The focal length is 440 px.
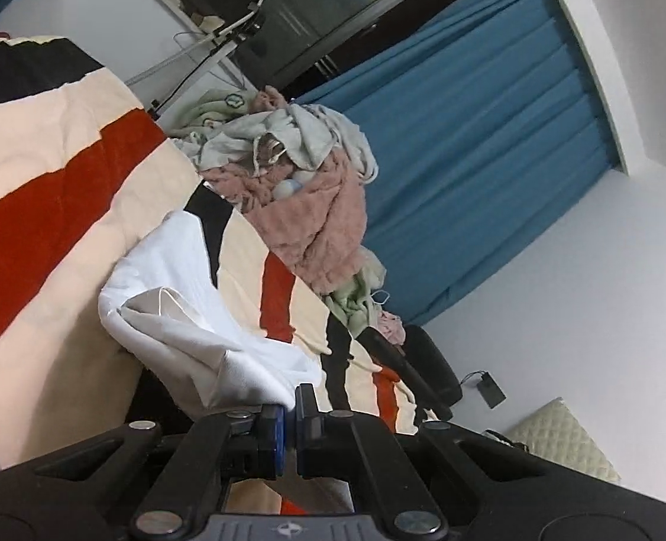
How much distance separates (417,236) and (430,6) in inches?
47.06

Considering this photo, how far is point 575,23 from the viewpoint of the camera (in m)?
1.742

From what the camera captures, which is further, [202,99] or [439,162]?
[439,162]

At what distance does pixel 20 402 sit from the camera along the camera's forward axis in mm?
218

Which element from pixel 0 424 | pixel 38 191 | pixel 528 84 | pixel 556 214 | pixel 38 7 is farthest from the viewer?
pixel 556 214

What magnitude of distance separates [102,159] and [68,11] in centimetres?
151.5

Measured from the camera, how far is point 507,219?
2301 millimetres

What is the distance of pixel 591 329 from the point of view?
1780mm

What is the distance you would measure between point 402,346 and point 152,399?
203.9cm

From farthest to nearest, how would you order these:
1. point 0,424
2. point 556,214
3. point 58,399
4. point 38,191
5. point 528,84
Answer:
point 556,214 → point 528,84 → point 38,191 → point 58,399 → point 0,424

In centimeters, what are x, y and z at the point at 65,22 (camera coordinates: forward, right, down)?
(139.3, -109.2, -107.4)

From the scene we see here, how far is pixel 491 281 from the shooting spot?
7.879ft

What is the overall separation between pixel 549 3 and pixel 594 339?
167.5cm

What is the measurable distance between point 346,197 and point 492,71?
1.102 meters

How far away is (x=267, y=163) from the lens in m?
1.438

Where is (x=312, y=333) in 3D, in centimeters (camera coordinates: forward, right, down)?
(88.2, -4.0, 12.6)

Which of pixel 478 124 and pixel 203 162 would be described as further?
pixel 478 124

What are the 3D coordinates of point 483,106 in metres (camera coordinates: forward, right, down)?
(1.981, 0.751, -0.803)

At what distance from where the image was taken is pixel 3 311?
0.242m

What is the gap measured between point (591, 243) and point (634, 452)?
1.179 meters

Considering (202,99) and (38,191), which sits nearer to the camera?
(38,191)

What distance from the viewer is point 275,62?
72.86 inches

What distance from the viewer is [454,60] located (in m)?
1.840
